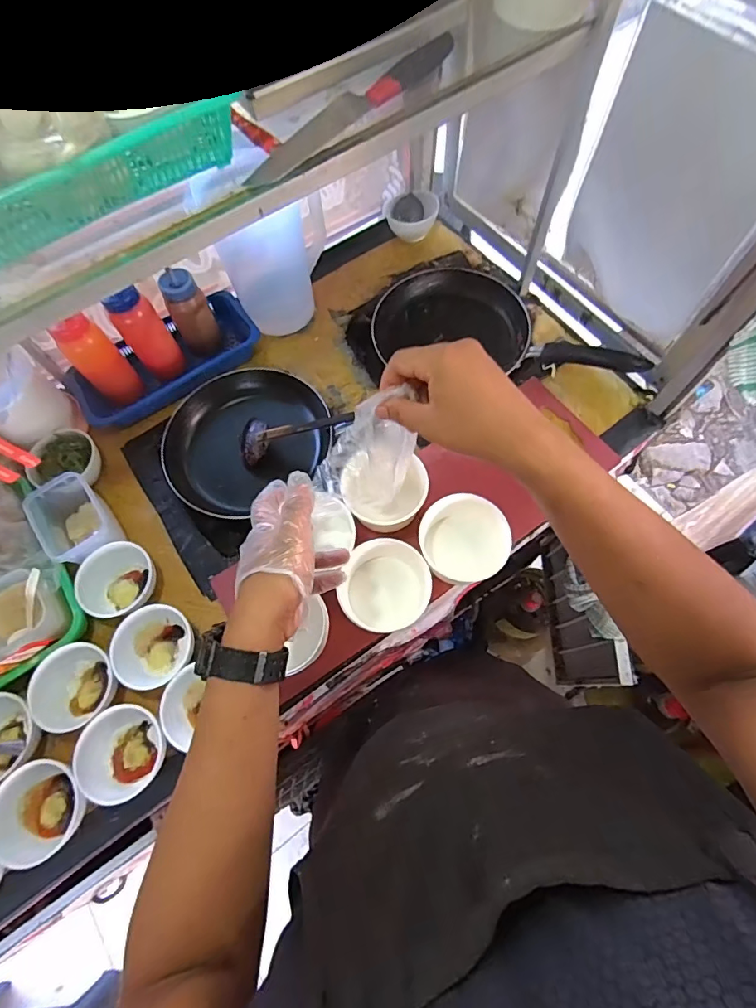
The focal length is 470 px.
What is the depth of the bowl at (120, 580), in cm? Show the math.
Edge pixels: (74, 580), (156, 580)
Physical span parallel to the image plane ≈ 10.4 cm
Span in the image = 156 − 74 = 82 px
Distance from the camera = focal length × physical span / span in the image = 470 × 10.4 / 82 = 59.6 cm
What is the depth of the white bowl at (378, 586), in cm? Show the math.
Edge pixels: (336, 589), (432, 589)
Physical span parallel to the image plane ≈ 11.6 cm
Span in the image = 432 − 336 = 96 px
Distance from the camera = focal length × physical span / span in the image = 470 × 11.6 / 96 = 56.8 cm
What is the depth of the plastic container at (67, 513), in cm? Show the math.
Edge pixels: (50, 481), (91, 554)
Physical span parallel to the image plane ≈ 11.0 cm
Span in the image = √((91 − 50)² + (554 − 481)²) = 84 px
Distance from the camera = focal length × physical span / span in the image = 470 × 11.0 / 84 = 61.5 cm
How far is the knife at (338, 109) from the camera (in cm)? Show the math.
Edge pixels: (234, 124), (454, 42)
Physical span parallel to the image plane ≈ 20.8 cm
Span in the image = √((454 − 234)² + (124 − 42)²) = 235 px
Distance from the camera = focal length × physical span / span in the image = 470 × 20.8 / 235 = 41.6 cm
